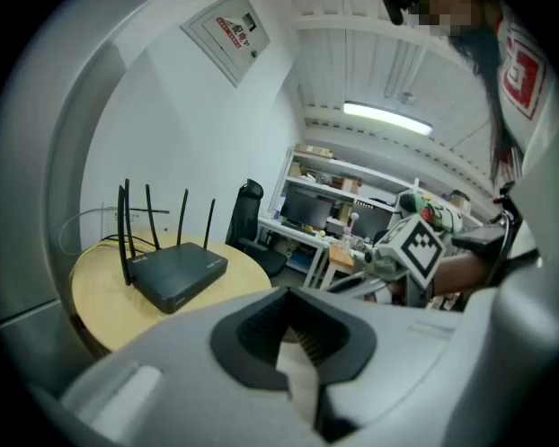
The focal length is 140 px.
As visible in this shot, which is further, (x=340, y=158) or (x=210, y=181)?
(x=340, y=158)

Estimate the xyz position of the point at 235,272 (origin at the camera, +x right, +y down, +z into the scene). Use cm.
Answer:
(-15.2, 16.6, 43.7)

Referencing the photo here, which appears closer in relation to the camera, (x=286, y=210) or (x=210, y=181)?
(x=210, y=181)

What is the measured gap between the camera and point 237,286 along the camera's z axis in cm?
36.7

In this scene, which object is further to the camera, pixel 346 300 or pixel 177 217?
pixel 177 217

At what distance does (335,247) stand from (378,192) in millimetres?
1665

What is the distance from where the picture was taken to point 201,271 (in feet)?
1.008

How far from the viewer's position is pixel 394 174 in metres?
2.229

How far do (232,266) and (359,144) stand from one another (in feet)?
9.214

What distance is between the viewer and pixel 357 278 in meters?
0.182

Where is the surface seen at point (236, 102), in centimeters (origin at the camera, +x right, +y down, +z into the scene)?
(-25.1, -70.5, 61.6)

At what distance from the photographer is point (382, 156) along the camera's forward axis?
1947 mm

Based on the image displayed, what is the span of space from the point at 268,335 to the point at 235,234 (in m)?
1.098

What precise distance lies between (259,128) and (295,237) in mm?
1112

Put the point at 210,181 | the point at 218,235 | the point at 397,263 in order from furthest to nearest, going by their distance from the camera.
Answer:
the point at 218,235
the point at 210,181
the point at 397,263

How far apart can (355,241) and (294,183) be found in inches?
51.30

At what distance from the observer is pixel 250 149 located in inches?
35.42

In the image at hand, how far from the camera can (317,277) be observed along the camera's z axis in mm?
1749

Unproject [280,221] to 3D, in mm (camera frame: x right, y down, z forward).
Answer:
(18, -24, 1808)

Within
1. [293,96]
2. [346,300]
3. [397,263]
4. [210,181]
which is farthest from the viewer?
[293,96]

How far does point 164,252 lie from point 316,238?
138.2cm

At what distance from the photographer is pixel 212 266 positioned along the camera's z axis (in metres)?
0.347

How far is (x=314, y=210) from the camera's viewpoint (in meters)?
1.683
